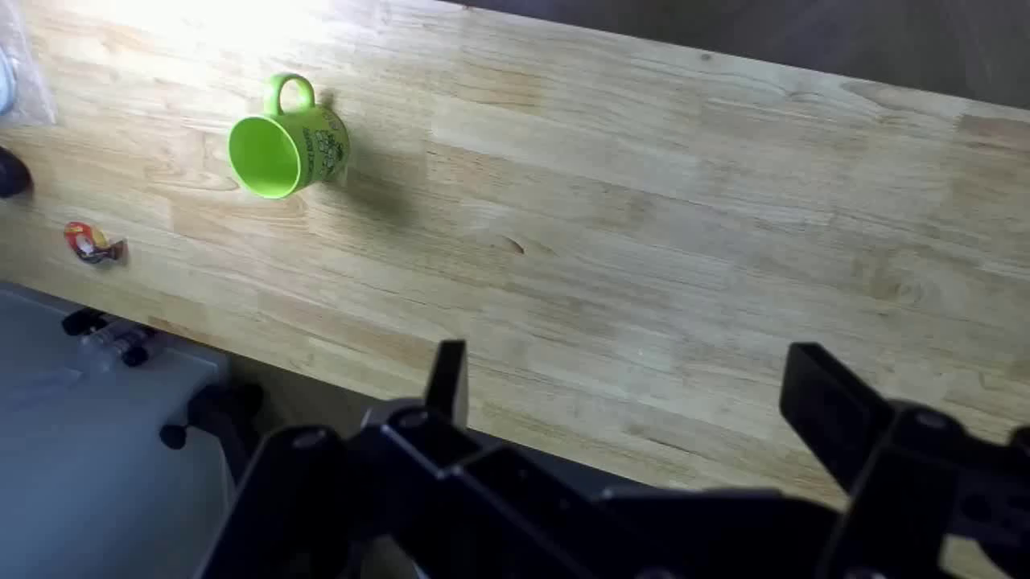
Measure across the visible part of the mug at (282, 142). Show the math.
Physical size: about 11.7 cm
Opposite edges: (238, 178), (324, 108)
Size in the image = sqrt((324 - 238)^2 + (178 - 108)^2) = 111 px
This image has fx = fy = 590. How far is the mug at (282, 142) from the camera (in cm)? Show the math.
Distance = focal length * physical size / size in the image = 590 * 11.7 / 111 = 62.2 cm
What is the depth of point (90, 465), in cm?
142.6
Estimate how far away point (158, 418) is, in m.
1.61
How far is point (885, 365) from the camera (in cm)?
60.9
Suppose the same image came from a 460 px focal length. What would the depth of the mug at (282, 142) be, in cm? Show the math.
Distance = focal length * physical size / size in the image = 460 * 11.7 / 111 = 48.5 cm
